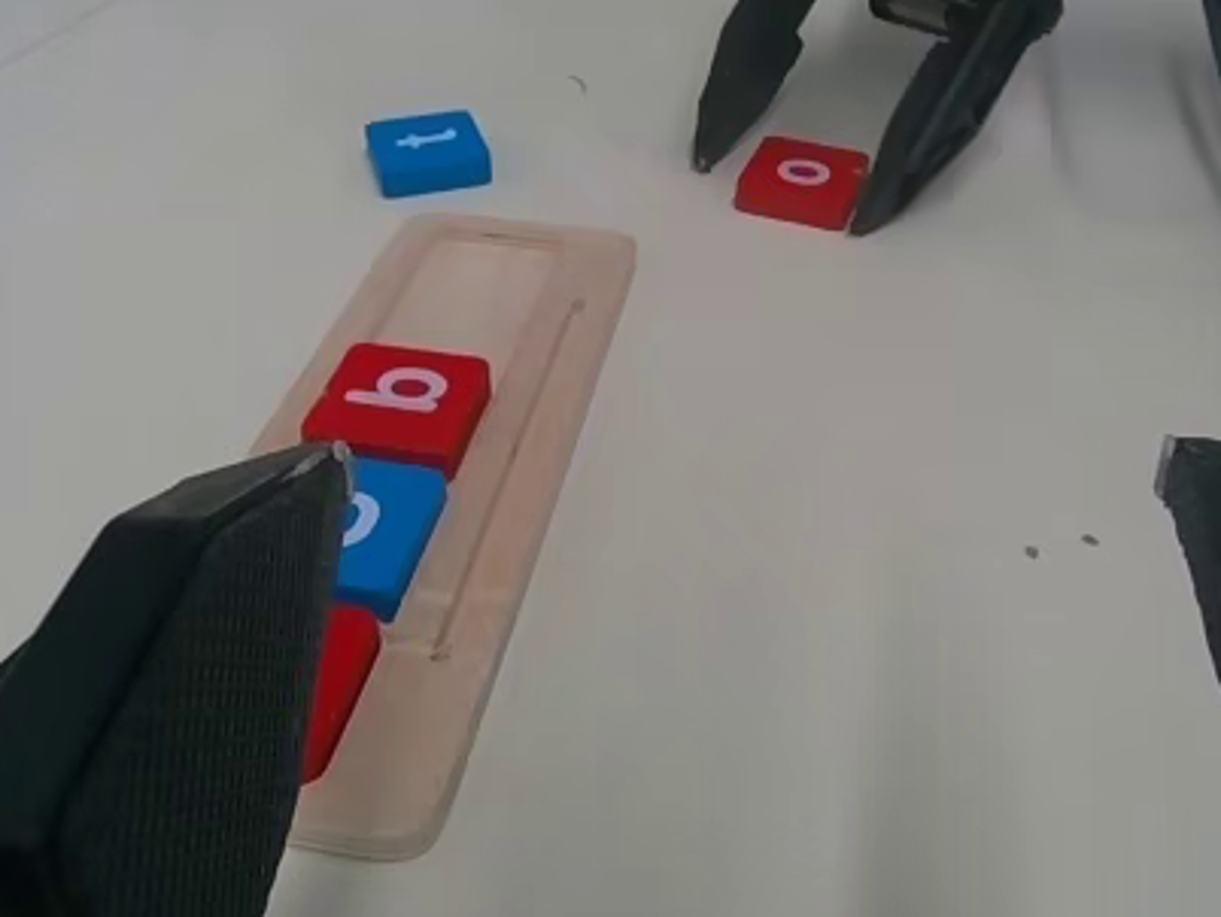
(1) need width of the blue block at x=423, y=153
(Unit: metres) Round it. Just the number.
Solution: 0.03
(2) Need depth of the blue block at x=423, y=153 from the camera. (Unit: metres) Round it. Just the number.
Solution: 0.33
